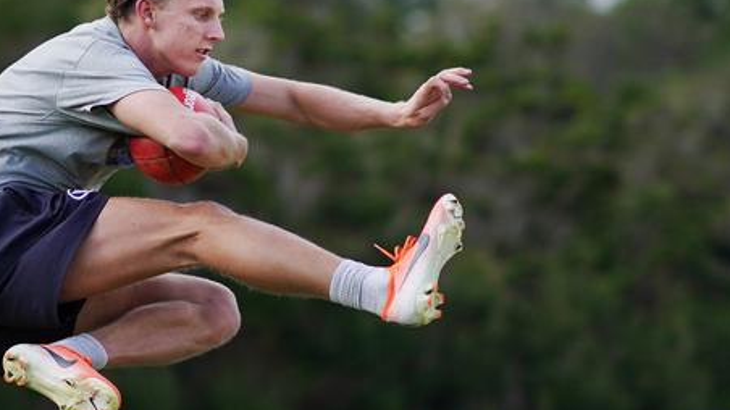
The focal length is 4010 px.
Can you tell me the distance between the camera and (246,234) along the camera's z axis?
11896 mm

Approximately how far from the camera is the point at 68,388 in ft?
40.6

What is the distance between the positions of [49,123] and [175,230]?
845 millimetres

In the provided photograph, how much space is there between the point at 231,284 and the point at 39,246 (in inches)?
2265

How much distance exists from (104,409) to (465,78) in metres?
1.73

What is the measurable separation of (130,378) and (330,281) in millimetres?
61907

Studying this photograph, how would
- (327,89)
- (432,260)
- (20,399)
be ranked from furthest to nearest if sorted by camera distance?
1. (20,399)
2. (327,89)
3. (432,260)

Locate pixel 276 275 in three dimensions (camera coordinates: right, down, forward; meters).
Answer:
(-0.26, 0.21, 11.87)

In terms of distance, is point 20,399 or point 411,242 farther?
point 20,399

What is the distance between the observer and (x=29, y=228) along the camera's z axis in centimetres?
1250

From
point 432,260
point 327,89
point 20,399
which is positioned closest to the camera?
point 432,260

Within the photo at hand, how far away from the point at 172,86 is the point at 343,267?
171 centimetres

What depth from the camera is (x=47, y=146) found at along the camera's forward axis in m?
12.8

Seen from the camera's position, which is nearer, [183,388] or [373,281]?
[373,281]

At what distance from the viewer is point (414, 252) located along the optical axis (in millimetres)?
11775

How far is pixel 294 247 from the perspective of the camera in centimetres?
1190

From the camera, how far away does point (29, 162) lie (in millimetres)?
12890

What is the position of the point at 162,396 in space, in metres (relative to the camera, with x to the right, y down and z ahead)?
(-3.76, 3.55, 74.34)

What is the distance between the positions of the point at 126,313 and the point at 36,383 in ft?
4.03

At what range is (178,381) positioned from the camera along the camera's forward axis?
260 ft

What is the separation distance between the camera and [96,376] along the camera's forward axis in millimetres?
12400

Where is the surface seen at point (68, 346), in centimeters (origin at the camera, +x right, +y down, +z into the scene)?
(-95, 45, 1284)

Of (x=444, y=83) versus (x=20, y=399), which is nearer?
(x=444, y=83)
